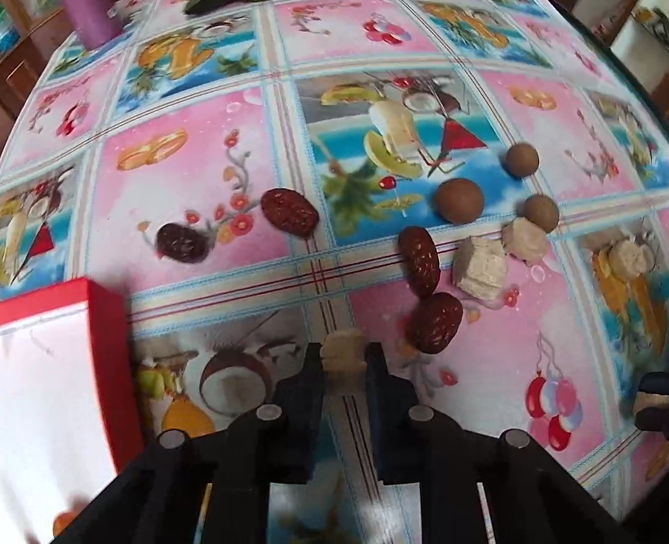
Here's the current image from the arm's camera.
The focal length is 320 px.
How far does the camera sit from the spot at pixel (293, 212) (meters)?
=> About 0.140 m.
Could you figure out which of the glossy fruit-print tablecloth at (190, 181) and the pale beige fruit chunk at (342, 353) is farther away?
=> The glossy fruit-print tablecloth.
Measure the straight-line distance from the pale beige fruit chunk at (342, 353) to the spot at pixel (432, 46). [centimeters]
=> About 24.9 cm.
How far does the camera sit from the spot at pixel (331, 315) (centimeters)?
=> About 13.9 cm.
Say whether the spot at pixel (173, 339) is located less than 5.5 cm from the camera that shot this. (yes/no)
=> No.
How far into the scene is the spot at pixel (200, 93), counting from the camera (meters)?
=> About 0.183 m.
